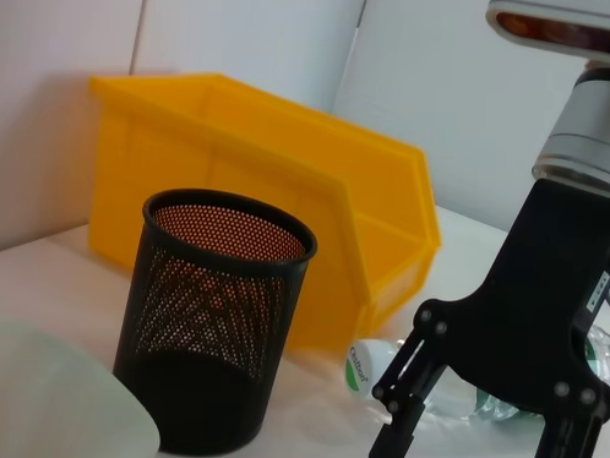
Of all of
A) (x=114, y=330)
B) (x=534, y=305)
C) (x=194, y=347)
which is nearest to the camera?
(x=534, y=305)

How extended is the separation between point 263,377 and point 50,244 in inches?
8.92

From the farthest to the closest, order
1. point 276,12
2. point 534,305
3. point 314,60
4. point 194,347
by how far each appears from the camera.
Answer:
point 314,60 → point 276,12 → point 194,347 → point 534,305

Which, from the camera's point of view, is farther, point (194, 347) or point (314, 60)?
point (314, 60)

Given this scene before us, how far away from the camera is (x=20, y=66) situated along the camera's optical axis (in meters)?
0.45

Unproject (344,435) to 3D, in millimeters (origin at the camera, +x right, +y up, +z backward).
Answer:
(21, -109, -393)

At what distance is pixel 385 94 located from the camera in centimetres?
87.6

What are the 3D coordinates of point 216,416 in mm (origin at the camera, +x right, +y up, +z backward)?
(-41, -86, -345)

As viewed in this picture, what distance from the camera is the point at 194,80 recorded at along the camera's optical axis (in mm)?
557

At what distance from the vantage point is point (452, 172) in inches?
33.90

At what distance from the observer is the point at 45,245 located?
1.662 feet

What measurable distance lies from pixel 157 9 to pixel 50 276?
20.4 centimetres

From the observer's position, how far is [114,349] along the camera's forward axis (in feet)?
1.36

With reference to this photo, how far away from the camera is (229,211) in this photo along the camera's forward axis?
383 mm

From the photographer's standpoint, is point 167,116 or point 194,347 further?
point 167,116

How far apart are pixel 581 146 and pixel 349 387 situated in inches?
7.62

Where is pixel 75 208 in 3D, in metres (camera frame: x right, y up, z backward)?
(-0.165, 0.015, -0.544)

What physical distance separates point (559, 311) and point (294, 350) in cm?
22.2

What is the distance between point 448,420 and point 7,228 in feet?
0.99

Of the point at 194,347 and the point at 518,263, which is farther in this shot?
the point at 194,347

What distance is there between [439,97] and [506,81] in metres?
0.08

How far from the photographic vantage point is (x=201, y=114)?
575 mm

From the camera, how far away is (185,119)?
441 mm
